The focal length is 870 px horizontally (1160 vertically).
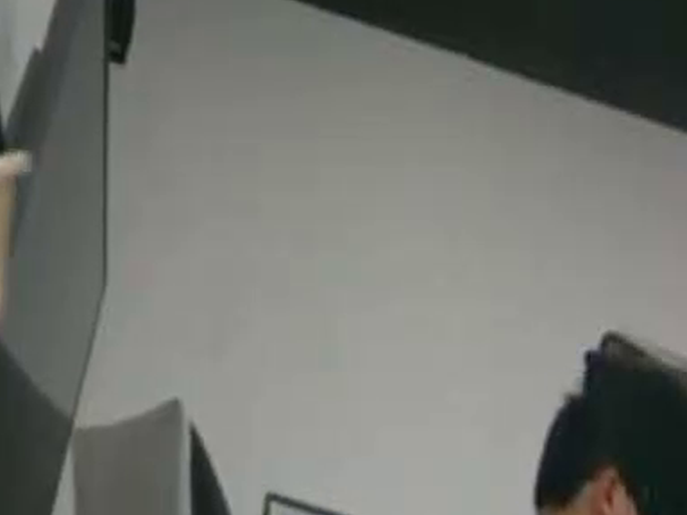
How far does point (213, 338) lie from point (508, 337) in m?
1.10

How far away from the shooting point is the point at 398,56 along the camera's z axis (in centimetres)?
372.8

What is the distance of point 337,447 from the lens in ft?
10.25

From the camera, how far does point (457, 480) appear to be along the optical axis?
3188 millimetres

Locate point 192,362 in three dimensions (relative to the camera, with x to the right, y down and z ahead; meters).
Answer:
(-0.543, 0.281, 3.106)

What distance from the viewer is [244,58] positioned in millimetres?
3572

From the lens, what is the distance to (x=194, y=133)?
3.42 meters

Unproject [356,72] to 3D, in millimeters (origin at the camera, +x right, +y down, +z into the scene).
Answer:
(37, -555, 3664)

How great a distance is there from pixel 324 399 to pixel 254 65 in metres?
1.08

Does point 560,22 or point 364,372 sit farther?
point 560,22

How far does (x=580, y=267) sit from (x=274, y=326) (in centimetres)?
120.5

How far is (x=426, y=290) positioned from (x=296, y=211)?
0.54 m

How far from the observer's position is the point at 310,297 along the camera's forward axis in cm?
329.2

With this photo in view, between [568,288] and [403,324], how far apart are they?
659 millimetres

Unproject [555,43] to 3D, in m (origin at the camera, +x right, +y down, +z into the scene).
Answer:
(0.836, -0.648, 3.911)

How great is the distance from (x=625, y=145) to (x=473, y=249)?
2.467 feet

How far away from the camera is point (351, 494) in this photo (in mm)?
3083

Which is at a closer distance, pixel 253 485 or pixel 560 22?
pixel 253 485

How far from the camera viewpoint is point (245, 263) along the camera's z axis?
10.769 feet

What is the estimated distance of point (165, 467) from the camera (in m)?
1.73
